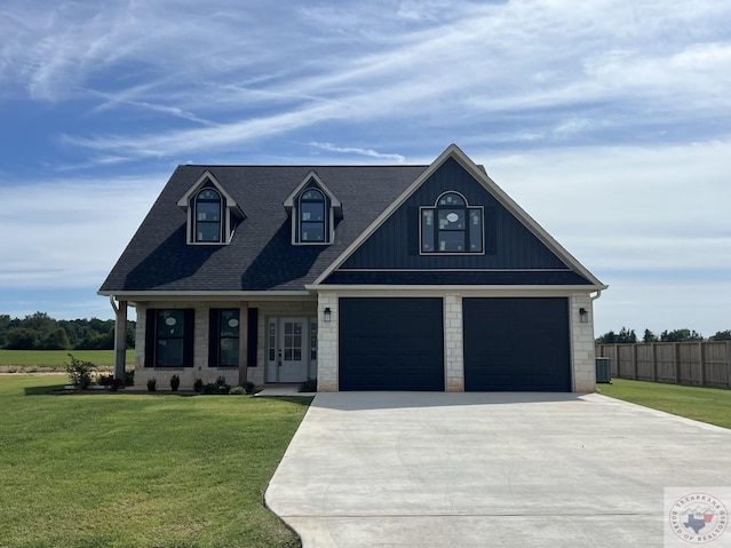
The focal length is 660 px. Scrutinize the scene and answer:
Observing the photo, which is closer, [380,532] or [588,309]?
[380,532]

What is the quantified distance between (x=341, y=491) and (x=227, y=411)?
649cm

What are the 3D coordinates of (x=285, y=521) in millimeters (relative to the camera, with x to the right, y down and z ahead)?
(-722, 2228, 5927)

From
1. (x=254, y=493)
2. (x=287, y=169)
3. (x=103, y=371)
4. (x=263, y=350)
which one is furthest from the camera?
(x=103, y=371)

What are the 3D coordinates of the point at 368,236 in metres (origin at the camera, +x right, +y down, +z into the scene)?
(0.09, -1.02, 17.81)

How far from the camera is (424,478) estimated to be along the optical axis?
25.1 feet

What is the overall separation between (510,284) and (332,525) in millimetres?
12237

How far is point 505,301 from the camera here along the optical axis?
17.5 metres

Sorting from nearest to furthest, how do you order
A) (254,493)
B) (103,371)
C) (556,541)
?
1. (556,541)
2. (254,493)
3. (103,371)

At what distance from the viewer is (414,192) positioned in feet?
59.1

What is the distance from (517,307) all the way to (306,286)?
5640mm

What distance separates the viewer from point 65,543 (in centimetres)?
533

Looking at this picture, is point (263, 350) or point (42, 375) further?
point (42, 375)

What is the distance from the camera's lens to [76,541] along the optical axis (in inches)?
212

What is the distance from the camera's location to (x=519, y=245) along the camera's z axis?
17.8 meters

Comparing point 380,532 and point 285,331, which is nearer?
point 380,532

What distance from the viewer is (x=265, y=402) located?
1481 cm

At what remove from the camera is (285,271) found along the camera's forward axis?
766 inches

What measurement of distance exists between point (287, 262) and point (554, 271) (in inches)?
305

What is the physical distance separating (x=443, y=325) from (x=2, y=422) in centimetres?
1031

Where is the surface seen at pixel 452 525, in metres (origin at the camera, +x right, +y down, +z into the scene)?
(0.78, 2.25, 5.87)

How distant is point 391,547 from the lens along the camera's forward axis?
5.30m

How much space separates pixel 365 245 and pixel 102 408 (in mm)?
7788
